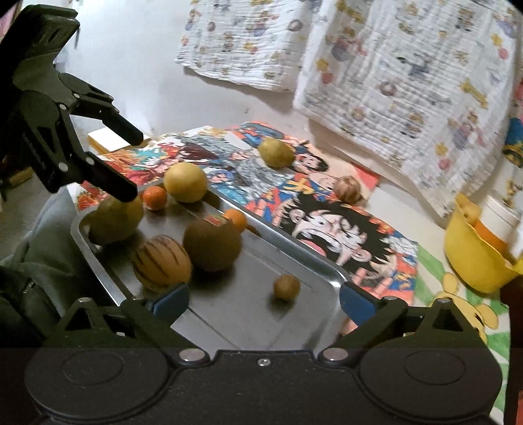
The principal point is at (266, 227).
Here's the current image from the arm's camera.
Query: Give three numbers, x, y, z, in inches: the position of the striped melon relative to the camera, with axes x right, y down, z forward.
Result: (-3.4, 1.3, 7.5)
